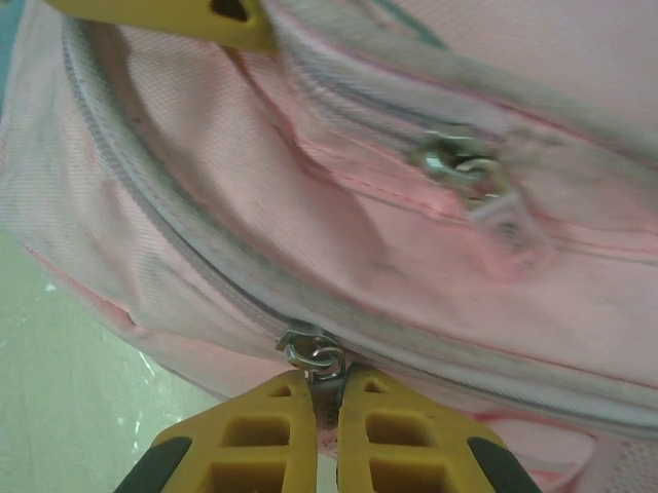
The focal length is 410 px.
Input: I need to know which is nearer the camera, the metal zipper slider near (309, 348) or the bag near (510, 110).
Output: the bag
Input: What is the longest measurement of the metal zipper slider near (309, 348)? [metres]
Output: roughly 0.015 m
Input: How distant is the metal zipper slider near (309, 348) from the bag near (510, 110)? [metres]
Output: roughly 0.058 m
